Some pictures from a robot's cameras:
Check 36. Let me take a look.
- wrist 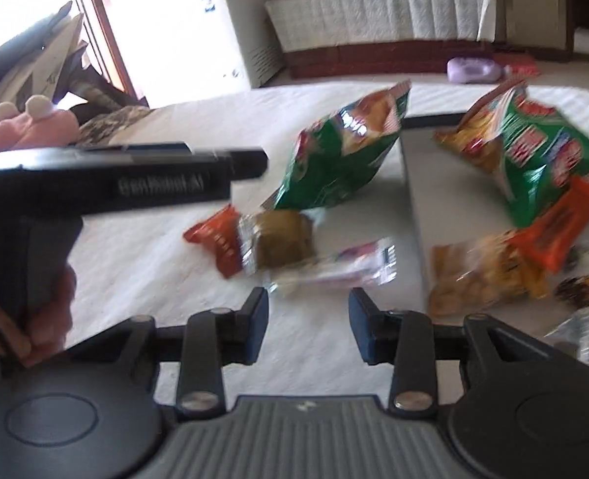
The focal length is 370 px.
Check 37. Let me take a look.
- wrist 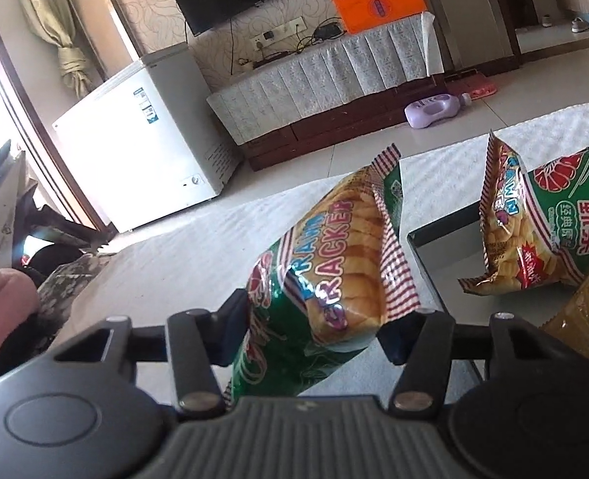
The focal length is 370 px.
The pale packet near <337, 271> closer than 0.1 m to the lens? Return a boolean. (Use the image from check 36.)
false

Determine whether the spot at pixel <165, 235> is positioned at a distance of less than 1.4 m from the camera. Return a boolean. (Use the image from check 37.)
true

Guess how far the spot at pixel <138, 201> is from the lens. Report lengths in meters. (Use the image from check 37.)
2.097

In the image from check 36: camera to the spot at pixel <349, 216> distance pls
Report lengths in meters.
0.302

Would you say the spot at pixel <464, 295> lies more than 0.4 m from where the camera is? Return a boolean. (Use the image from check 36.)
false

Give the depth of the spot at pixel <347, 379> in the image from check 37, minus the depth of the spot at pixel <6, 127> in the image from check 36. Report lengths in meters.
-0.275

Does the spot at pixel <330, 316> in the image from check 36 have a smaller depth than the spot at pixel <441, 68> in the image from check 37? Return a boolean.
true

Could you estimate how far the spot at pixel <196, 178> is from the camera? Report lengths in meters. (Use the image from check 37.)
1.914

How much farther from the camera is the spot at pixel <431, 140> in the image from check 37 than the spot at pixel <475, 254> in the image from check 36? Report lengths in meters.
1.267

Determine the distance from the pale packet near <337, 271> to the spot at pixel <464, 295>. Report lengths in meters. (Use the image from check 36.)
0.085

